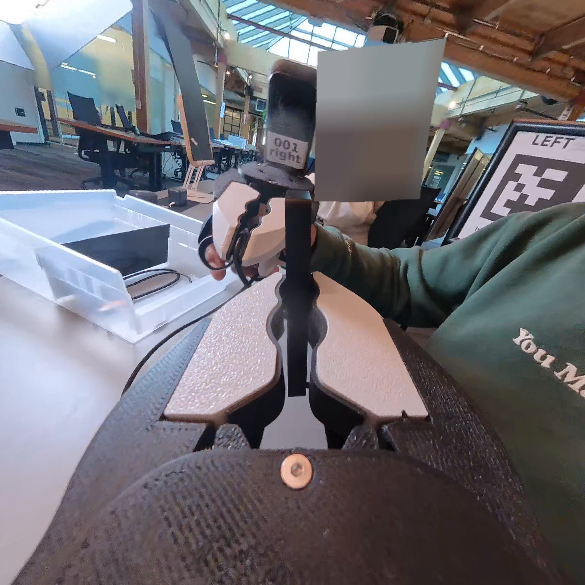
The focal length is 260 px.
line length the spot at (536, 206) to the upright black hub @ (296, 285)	73.8 cm.
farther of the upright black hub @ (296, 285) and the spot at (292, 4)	The spot at (292, 4).
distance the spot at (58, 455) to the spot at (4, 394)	8.7 cm.
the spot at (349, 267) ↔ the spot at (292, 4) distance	558.4 cm.
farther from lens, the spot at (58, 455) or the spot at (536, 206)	The spot at (536, 206).
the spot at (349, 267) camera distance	35.6 cm.
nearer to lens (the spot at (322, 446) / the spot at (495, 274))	The spot at (322, 446).
